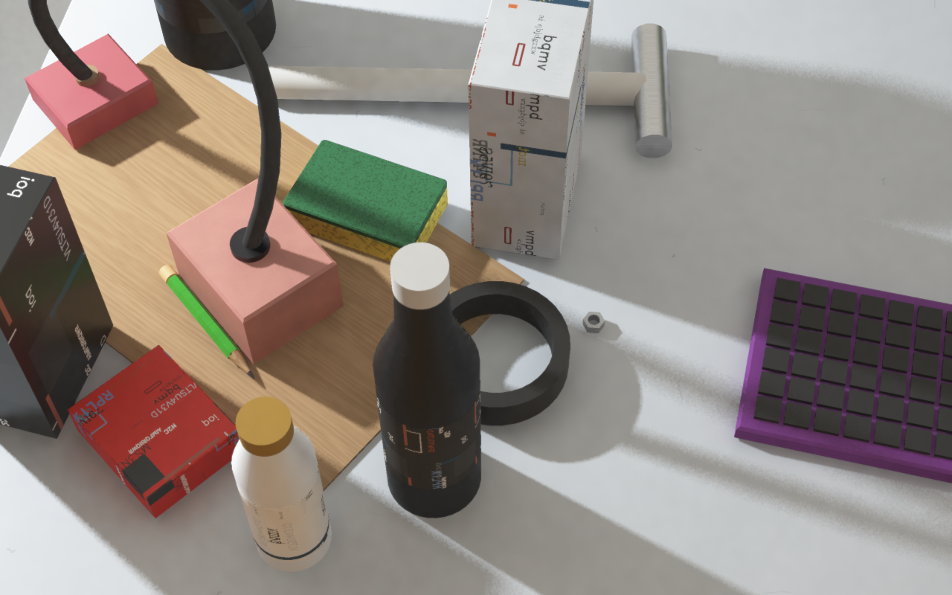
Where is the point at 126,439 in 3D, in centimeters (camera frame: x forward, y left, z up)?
(92.3, 21.8, -8.8)

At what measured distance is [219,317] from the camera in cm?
99.0

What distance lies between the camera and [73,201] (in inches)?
41.89

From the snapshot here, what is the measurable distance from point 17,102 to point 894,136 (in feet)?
5.36

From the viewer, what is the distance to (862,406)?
3.110ft

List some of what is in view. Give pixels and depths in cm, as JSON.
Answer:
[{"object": "pencil", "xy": [204, 317], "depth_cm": 99.6}, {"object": "hammer", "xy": [454, 87], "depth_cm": 109.7}]

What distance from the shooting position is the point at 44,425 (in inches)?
37.14

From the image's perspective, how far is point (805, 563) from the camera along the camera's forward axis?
906 mm

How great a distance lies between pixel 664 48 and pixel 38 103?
0.47 meters

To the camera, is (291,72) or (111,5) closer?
(291,72)

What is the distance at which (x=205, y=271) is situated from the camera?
0.96m

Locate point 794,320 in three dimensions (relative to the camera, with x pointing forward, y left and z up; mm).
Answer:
(985, -212, -16)

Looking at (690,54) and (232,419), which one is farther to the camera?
(690,54)

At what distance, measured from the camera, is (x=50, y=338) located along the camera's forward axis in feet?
2.99

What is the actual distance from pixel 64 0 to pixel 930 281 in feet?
5.98

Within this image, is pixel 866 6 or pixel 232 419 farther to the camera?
pixel 866 6

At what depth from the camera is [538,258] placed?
1036 millimetres

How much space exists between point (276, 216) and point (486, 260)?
0.15 metres
